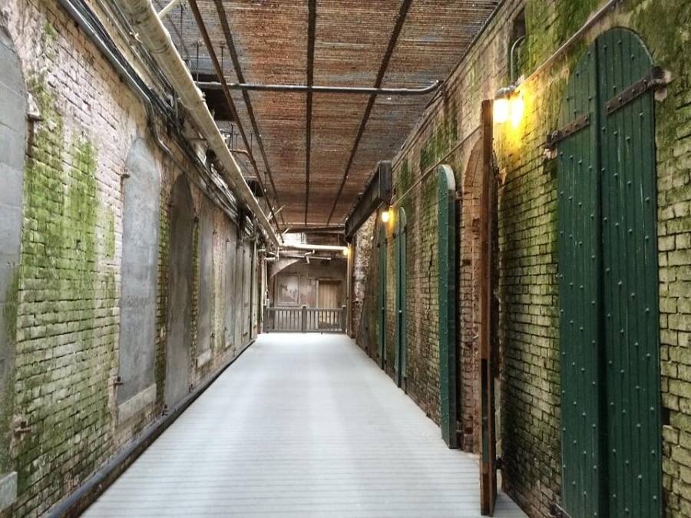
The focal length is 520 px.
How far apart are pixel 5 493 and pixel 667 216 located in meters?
3.51

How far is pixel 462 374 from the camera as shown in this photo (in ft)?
17.1

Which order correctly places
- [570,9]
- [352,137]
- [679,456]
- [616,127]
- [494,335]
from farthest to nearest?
[352,137] → [494,335] → [570,9] → [616,127] → [679,456]

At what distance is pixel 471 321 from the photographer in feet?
17.3

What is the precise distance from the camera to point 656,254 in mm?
2273

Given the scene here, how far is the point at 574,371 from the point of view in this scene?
2969 mm

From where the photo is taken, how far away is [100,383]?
161 inches

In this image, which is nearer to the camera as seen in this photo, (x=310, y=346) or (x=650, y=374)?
(x=650, y=374)

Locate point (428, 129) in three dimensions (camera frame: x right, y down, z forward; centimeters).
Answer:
(110, -172, 684)

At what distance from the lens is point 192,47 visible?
5.75m

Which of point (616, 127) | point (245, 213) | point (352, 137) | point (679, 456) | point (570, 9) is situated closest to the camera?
point (679, 456)

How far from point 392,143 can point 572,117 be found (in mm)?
5798

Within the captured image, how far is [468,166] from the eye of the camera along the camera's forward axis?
521cm

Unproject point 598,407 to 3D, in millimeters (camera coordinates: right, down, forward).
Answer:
(1320, 773, 2688)

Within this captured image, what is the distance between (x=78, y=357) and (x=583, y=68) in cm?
377

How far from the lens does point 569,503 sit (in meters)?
3.02

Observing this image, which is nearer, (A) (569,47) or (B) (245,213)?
(A) (569,47)

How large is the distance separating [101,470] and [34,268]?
1.91 m

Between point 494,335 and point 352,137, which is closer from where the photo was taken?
point 494,335

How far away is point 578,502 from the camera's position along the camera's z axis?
2.90 m

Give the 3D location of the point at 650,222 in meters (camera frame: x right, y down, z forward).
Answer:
(1.37, -0.17, 2.32)

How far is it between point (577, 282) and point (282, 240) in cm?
1682

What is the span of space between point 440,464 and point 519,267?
206 cm
